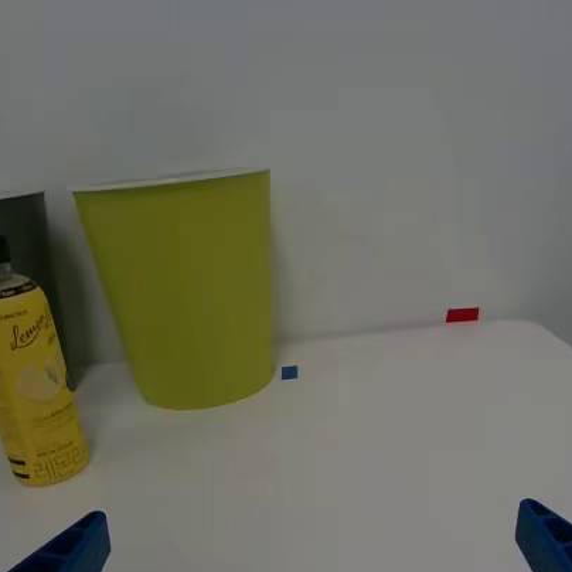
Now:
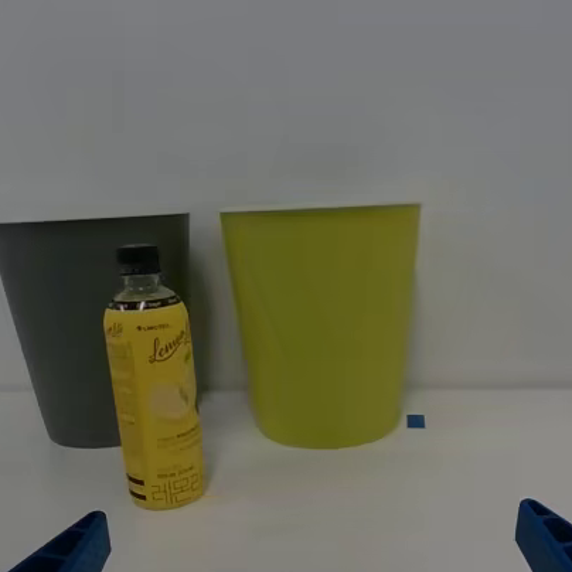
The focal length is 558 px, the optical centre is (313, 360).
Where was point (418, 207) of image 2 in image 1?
[265, 173]
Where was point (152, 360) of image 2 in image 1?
[13, 347]
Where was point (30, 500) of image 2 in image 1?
out of view
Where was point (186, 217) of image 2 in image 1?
[40, 196]
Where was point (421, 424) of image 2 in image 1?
[294, 375]
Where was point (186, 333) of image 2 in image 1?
[46, 317]
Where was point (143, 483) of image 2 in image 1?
[24, 463]
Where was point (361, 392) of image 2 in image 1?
[231, 353]
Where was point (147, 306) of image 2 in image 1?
[2, 295]
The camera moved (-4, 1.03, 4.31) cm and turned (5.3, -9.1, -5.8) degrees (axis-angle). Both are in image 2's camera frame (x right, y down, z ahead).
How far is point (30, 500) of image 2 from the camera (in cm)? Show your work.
Same point in image 1: out of view, so can't triangulate
Depth by eye ≈ 46.6 cm
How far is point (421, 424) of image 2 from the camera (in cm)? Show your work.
Same point in image 1: (294, 375)
Lens distortion: small
Without the rotation = (294, 375) rotated by (-5.3, 9.1, 5.8) degrees = (379, 430)
Disparity in x = 379 − 421 = -42 px
Pixels from centre = 379 − 313 = 66 px
Depth = (focal length × move right − pixels from centre × move ahead) ÷ disparity = (558 × (-4) − 66 × 4.31) ÷ (-42) = (-2232 − 284.46) ÷ (-42) = -2516.46 ÷ (-42) = 59.9 cm
